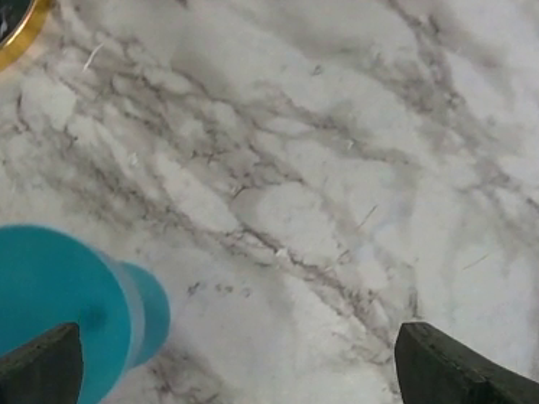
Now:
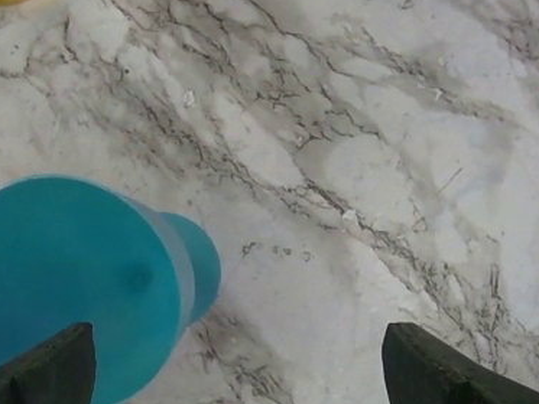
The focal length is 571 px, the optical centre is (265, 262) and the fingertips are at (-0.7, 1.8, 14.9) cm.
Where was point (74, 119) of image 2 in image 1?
[29, 182]
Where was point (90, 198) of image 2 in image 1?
[53, 244]
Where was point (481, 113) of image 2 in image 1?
[388, 158]
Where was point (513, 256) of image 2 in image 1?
[427, 279]
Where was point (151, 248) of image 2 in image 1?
[106, 288]
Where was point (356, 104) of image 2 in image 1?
[280, 156]
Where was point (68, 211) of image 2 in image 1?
[34, 255]
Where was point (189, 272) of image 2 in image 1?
[140, 310]
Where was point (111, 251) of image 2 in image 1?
[72, 288]
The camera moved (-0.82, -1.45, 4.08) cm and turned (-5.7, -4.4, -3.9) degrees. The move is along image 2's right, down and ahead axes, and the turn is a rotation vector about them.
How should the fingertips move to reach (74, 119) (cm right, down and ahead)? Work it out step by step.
Same point in image 1: (29, 182)
Lens distortion: small
With the camera's turn undone = (29, 182) rotated by (5.7, 4.4, 3.9) degrees = (82, 112)
Parallax in x = 82 - 74 = 8 px, too small to triangulate
Estimated depth ~ 35.5 cm
Right of the camera ~ -12.0 cm
Down from the camera ~ -9.0 cm
From the fingertips = (right, down, depth) - fingertips = (-12.0, -9.0, 35.5) - (-0.7, 1.8, 14.9) = (-11.3, -10.8, 20.6) cm
Between the fingers? no
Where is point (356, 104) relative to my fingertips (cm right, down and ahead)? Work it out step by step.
Same point in image 1: (280, 156)
Lens distortion: small
With the camera's turn undone = (280, 156) rotated by (5.7, 4.4, 3.9) degrees = (334, 98)
Parallax in x = 334 - 356 = -22 px
Pixels from centre = 334 - 265 = 69 px
Depth = (focal length * move right - pixels from centre * move ahead) / parallax = (571 * (-0.82) - 69 * 4.08) / (-22) = (-468.22 - 281.52) / (-22) = -749.74 / (-22) = 34.1 cm
Right of the camera = (x - centre x) * depth / focal length = (356 - 265) * 34.1 / 571 = 5.4 cm
Down from the camera = (y - centre y) * depth / focal length = (104 - 262) * 34.1 / 571 = -9.4 cm
From the fingertips = (right, down, depth) - fingertips = (5.4, -9.4, 34.1) - (-0.7, 1.8, 14.9) = (6.1, -11.2, 19.2) cm
Between the fingers? no
